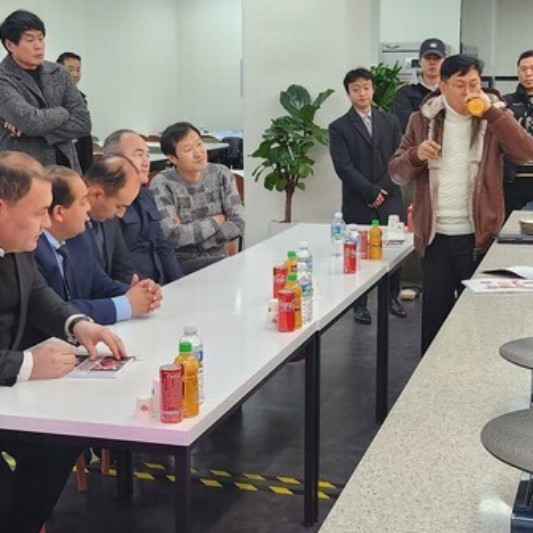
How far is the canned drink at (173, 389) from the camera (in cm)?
264.7
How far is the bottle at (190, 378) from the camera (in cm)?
261.8
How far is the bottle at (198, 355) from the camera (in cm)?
278.4
